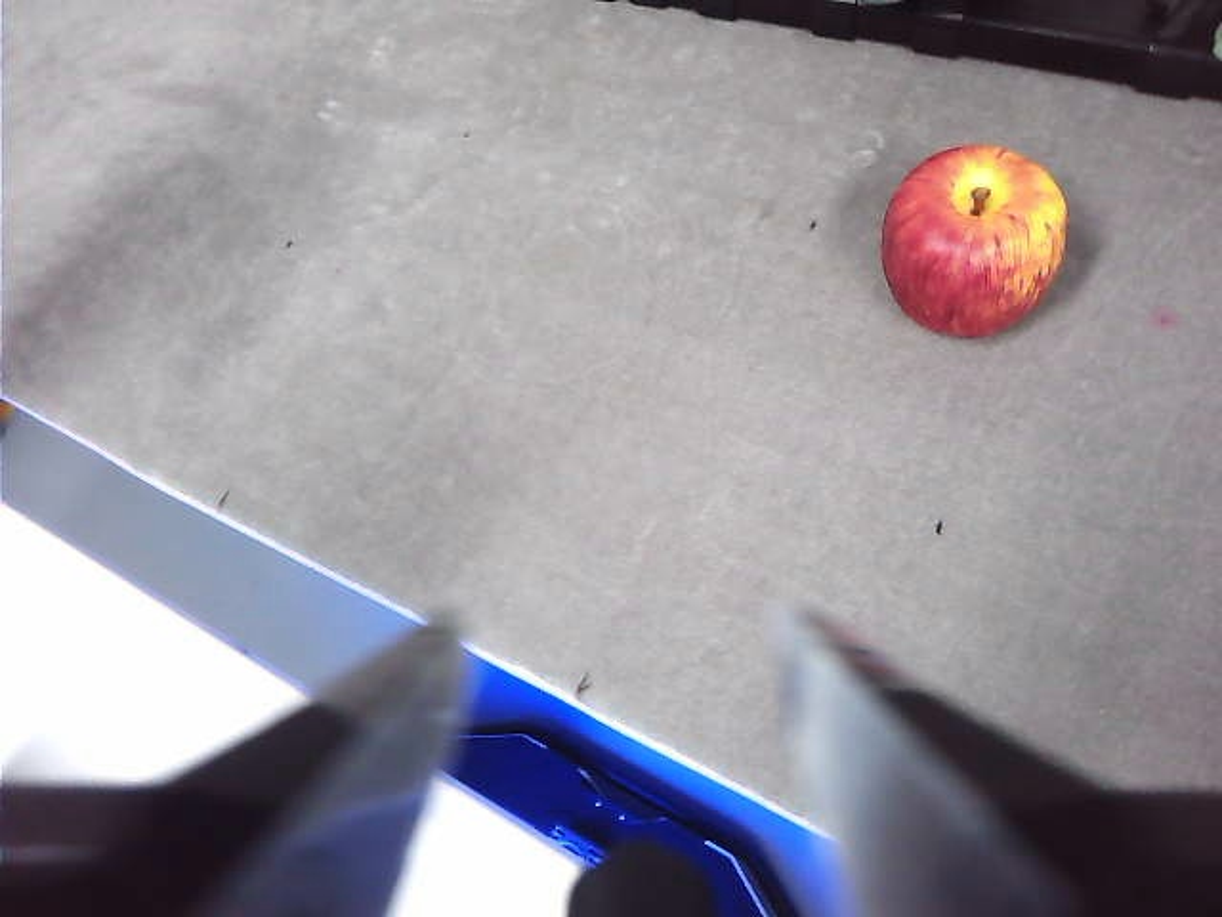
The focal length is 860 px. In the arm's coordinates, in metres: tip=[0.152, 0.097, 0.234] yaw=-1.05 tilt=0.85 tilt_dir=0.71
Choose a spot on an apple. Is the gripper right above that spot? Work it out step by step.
Apple: pixel (978, 218)
Going straight down, the gripper lands at: (738, 778)
Error right in the image ≈ 0.107 m
Error up in the image ≈ 0.193 m
Image right, in the arm's axes = (cos(yaw), sin(yaw)) = (cos(-1.05), sin(-1.05)) = (0.498, -0.867)
Image up, in the arm's axes = (-sin(yaw), cos(yaw)) = (0.867, 0.498)
Move = error right × image right + error up × image up = 0.107 × (0.498, -0.867) + 0.193 × (0.867, 0.498) = (0.221, 0.003) m
Goal = tip + move = (0.152, 0.097) + (0.221, 0.003) = (0.373, 0.100) m
Length of the move = √(0.221² + 0.003²) = 0.221 m
Lined up (within 0.02 m)? 0.221 ≥ 0.02, so no
